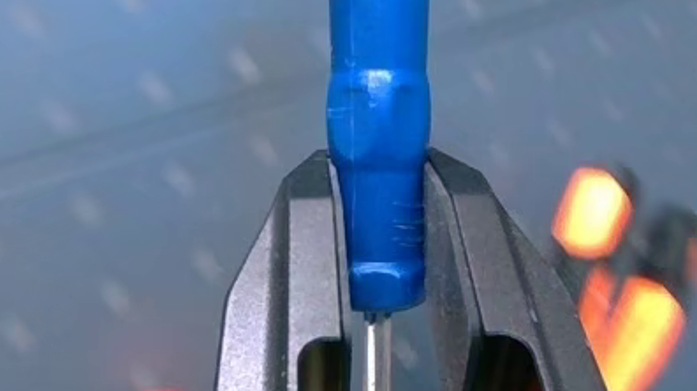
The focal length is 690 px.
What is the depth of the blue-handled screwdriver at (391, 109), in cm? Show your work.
Physical span: about 1.8 cm
Edges: (328, 109), (430, 109)
Apparent span = 430 - 328 = 102 px
Depth = focal length * physical span / apparent span = 690 * 1.8 / 102 = 12.2 cm
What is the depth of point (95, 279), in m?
0.172
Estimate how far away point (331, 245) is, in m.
0.099
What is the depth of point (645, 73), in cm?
25.2
